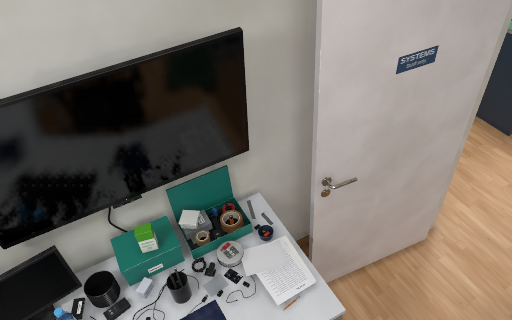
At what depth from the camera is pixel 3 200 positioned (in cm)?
150.8

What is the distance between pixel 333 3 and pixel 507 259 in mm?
2286

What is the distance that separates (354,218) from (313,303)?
25.72 inches

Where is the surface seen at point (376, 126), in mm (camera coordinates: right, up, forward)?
(552, 154, 1887)

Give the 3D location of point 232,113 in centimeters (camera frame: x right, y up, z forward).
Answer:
(-10.1, 20.0, 177.5)

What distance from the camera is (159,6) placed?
1.46 metres

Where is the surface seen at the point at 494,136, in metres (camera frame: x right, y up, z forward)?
(2.088, 0.206, 3.605)

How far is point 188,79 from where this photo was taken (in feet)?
5.07

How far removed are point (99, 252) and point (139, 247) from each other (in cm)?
24.9

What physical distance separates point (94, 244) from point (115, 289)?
0.26 meters

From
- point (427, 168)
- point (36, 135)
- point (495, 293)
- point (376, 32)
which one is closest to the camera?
point (36, 135)

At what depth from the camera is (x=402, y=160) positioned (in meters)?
2.15

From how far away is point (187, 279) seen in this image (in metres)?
1.82

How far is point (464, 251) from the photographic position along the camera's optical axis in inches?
110.37

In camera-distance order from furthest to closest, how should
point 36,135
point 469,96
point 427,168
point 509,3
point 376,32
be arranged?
point 427,168 > point 469,96 > point 509,3 > point 376,32 > point 36,135

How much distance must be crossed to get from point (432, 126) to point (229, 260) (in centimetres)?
120.7

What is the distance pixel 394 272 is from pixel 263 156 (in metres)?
1.28

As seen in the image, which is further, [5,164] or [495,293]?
[495,293]

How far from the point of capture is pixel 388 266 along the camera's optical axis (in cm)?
276.2

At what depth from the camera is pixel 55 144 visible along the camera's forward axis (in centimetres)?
145.5

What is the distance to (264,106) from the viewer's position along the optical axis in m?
1.98

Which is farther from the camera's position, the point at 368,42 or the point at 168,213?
the point at 168,213
